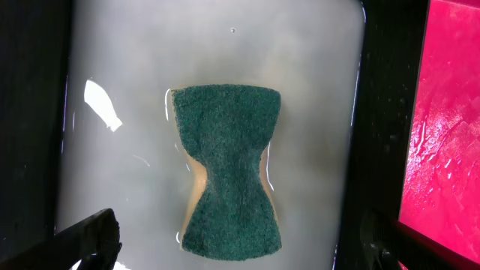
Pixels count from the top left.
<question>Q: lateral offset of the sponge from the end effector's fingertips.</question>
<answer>Left by 0.2 inches</answer>
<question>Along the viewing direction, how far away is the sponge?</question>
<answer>4.6 inches</answer>
